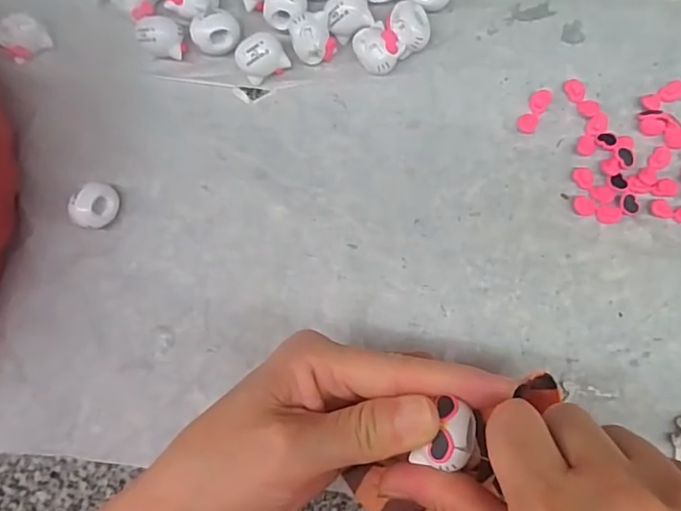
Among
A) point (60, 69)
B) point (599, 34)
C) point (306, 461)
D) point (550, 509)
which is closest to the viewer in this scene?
point (550, 509)

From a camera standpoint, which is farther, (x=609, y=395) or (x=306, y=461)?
(x=609, y=395)

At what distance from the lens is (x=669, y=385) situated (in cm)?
24.9

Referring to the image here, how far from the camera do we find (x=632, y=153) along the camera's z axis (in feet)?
0.869

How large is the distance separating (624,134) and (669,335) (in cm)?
10.6

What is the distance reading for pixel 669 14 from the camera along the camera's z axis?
276 millimetres

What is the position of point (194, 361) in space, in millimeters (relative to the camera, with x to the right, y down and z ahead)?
(-76, 57, 300)

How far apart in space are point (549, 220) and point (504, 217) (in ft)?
0.077

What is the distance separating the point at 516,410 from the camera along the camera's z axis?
0.579 ft

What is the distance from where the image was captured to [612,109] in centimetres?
27.5

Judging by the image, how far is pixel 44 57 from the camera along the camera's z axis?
341mm

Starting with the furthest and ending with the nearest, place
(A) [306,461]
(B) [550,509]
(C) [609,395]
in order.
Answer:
(C) [609,395] > (A) [306,461] > (B) [550,509]

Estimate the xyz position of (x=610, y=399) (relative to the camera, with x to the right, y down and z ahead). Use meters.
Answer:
(0.135, 0.072, 0.255)

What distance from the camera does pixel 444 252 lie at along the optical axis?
0.281m

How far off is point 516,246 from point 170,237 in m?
0.189

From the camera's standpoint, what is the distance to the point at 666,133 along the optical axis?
10.41 inches

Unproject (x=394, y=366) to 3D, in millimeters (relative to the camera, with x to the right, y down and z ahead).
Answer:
(21, 42, 200)

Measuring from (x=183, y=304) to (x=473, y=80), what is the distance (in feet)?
0.647

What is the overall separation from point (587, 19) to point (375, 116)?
124mm

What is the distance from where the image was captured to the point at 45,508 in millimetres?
305

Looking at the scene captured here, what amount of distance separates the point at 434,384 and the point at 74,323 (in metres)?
0.215

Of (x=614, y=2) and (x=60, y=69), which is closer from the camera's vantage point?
(x=614, y=2)

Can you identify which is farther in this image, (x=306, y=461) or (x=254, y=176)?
(x=254, y=176)
